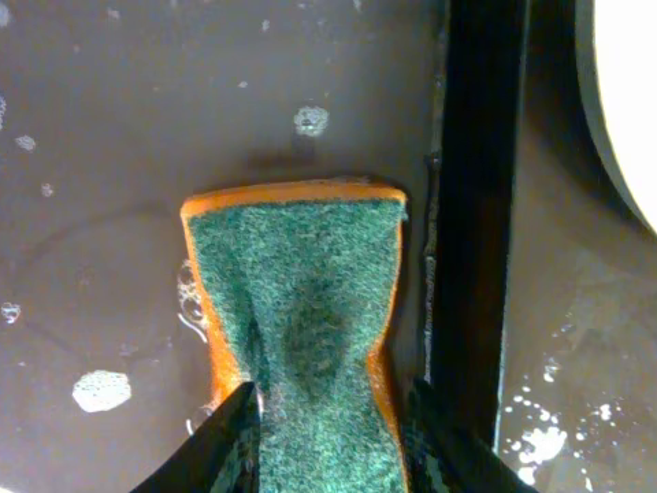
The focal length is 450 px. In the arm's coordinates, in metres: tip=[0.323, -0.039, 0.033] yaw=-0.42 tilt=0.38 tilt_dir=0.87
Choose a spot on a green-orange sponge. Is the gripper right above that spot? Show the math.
Green-orange sponge: pixel (304, 293)
Where the gripper would land: (323, 365)
Offset right in the image ~ -0.004 m
Offset up in the image ~ 0.019 m
Image right, in the arm's axes = (cos(yaw), sin(yaw)) = (cos(-0.42), sin(-0.42)) = (0.913, -0.408)
Image up, in the arm's axes = (-sin(yaw), cos(yaw)) = (0.408, 0.913)
Move = offset right * image right + offset up * image up = -0.004 * (0.913, -0.408) + 0.019 * (0.408, 0.913) = (0.004, 0.019) m
Goal = tip + move = (0.323, -0.039) + (0.004, 0.019) = (0.327, -0.020) m
Length of the move = sqrt(0.004**2 + 0.019**2) = 0.019 m
Lined up (within 0.02 m)? 0.019 < 0.02, so yes
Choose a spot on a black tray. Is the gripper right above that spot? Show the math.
Black tray: pixel (21, 288)
Where the gripper would land: (323, 365)
Offset right in the image ~ -0.081 m
Offset up in the image ~ 0.019 m
Image right, in the arm's axes = (cos(yaw), sin(yaw)) = (cos(-0.42), sin(-0.42)) = (0.913, -0.408)
Image up, in the arm's axes = (-sin(yaw), cos(yaw)) = (0.408, 0.913)
Move = offset right * image right + offset up * image up = -0.081 * (0.913, -0.408) + 0.019 * (0.408, 0.913) = (-0.066, 0.050) m
Goal = tip + move = (0.323, -0.039) + (-0.066, 0.050) = (0.257, 0.011) m
Length of the move = sqrt((-0.066)**2 + 0.050**2) = 0.083 m
Lined up (within 0.02 m)? 0.083 >= 0.02, so no
